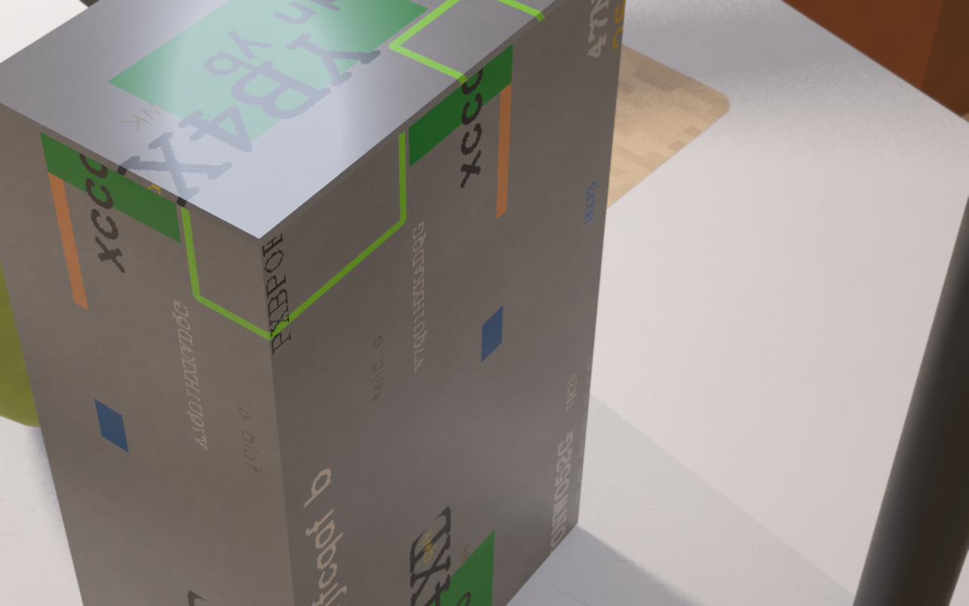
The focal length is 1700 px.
How far apart are the spot at (594, 412) and the spot at (927, 432) in real space, point to point? Use a full sentence.

In the real scene, the spot at (594, 412) and the spot at (927, 432) are separated by 11.7 centimetres, point to point.

How far apart are the spot at (612, 421) and the spot at (908, 393) in real space, point to point? Use a full sentence.

In the real scene, the spot at (612, 421) and the spot at (908, 393) are separated by 43.4 centimetres, point to point.

How far apart are the spot at (447, 125) and the spot at (498, 491) in real space, point to point? Use a full sentence.

In the real scene, the spot at (447, 125) and the spot at (498, 491) are separated by 11.0 centimetres, point to point.

How far away does the spot at (574, 387) sit from the point where this was shot? Use a full sentence.

The depth of the spot at (574, 387) is 36.8 centimetres.

